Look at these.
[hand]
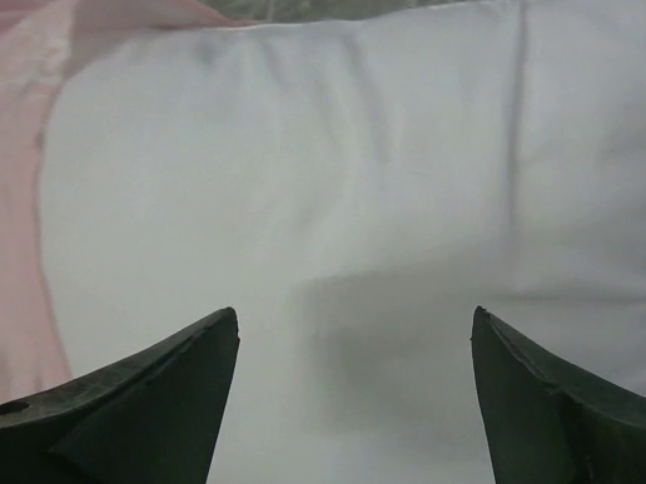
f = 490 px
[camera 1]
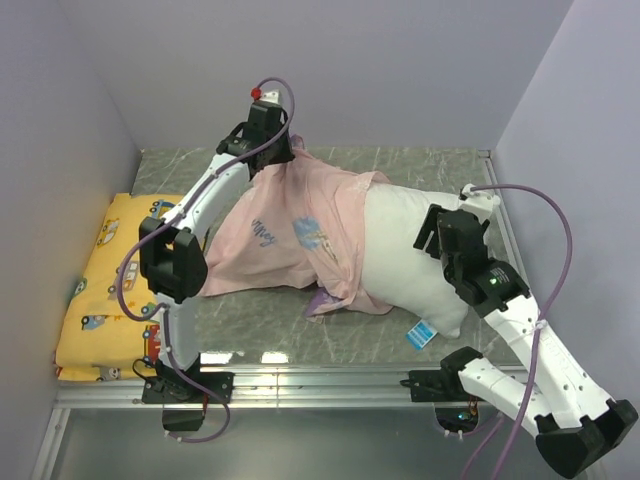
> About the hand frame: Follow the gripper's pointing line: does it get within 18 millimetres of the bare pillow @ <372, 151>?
Yes.
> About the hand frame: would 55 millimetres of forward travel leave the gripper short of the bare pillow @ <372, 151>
Yes.
